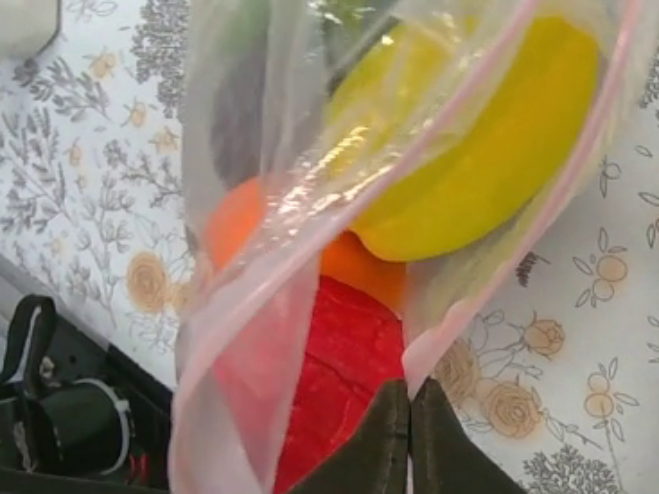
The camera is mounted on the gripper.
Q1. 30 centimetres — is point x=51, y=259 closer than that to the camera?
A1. no

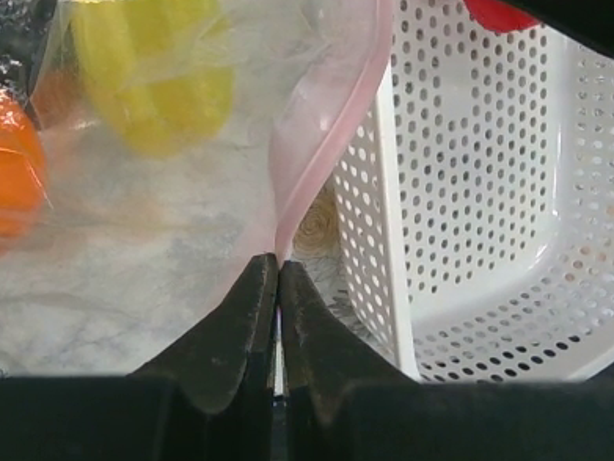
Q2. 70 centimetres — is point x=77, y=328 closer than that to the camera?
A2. yes

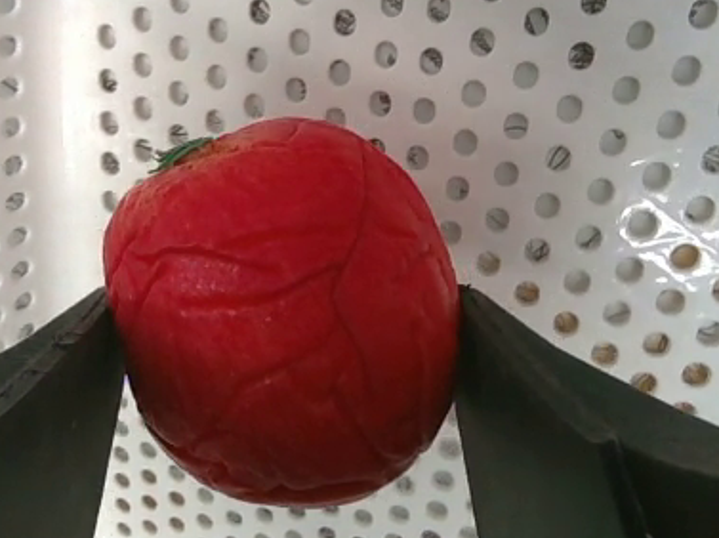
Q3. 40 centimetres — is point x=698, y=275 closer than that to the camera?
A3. yes

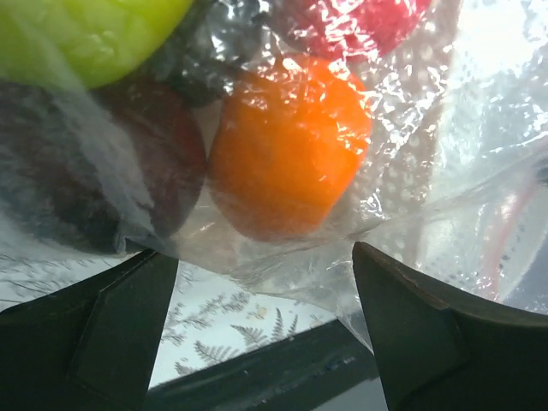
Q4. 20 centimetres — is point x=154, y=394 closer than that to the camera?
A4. no

